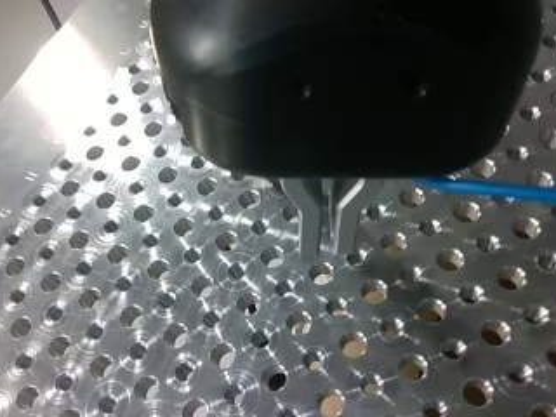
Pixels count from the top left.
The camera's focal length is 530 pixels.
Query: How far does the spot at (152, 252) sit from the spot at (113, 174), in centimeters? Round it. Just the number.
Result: 5
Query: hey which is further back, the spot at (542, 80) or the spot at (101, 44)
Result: spot at (101, 44)
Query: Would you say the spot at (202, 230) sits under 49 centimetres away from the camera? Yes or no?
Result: yes
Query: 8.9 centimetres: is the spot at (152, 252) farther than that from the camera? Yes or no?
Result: yes
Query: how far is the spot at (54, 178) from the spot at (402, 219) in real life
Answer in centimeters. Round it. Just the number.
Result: 15
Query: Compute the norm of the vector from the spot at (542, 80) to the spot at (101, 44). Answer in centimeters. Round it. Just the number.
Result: 21
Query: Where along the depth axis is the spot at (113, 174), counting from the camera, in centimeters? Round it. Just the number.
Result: 23
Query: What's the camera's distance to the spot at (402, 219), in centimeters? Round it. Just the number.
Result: 19
